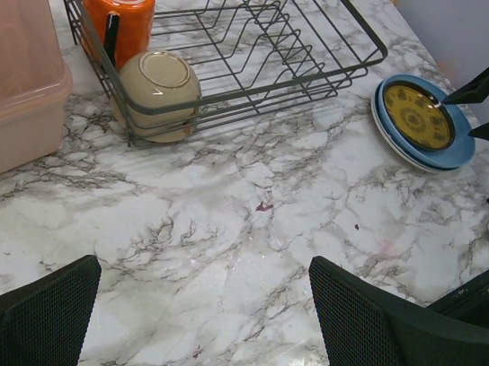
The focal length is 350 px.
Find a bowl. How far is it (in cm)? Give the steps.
Location: (157, 80)
Endpoints: (148, 139), (167, 52)
Size in pixels = sqrt((167 - 148)**2 + (139 - 52)**2) = 89 px
Actual size ~ 10.3 cm
Distance = focal length * actual size / size in pixels = 350 * 10.3 / 89 = 40.5 cm
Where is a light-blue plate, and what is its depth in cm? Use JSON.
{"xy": [453, 157], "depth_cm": 59.3}
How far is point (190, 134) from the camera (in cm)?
47.9
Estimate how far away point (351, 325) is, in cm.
10.5
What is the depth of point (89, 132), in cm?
43.1
